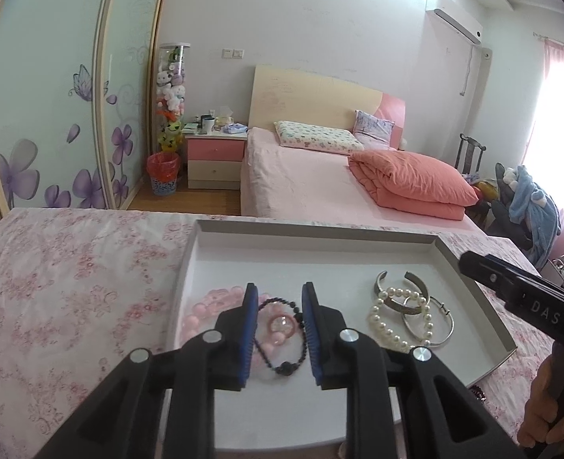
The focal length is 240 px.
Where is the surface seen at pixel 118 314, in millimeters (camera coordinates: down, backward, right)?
(74, -167, -143)

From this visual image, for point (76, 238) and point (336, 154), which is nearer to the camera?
point (76, 238)

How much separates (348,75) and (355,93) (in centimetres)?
19.0

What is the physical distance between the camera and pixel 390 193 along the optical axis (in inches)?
43.34

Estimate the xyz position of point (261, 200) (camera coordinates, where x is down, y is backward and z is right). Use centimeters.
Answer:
(-12.4, -103.7, -9.0)

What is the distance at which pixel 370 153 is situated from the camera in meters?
1.273

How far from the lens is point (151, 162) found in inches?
61.65

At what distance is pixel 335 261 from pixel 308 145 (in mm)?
1515

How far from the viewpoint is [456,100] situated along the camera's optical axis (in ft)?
6.649

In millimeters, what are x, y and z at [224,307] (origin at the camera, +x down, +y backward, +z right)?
(65, -192, -48)

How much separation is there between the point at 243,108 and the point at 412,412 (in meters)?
2.164

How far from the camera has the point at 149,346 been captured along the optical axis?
0.152 metres

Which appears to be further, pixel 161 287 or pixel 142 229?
pixel 142 229

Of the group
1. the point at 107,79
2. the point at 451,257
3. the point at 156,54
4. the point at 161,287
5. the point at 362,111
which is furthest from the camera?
the point at 362,111

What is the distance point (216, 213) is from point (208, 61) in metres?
1.282

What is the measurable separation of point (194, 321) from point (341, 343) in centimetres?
13.4

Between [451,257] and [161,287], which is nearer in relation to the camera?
[161,287]

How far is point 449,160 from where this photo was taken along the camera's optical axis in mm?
2499

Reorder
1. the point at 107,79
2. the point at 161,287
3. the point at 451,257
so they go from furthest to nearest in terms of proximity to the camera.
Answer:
the point at 107,79, the point at 451,257, the point at 161,287

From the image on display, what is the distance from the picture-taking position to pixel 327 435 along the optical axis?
119 millimetres

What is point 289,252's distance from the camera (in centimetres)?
26.8

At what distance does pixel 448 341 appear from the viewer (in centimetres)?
19.1

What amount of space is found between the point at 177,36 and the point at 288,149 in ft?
4.584
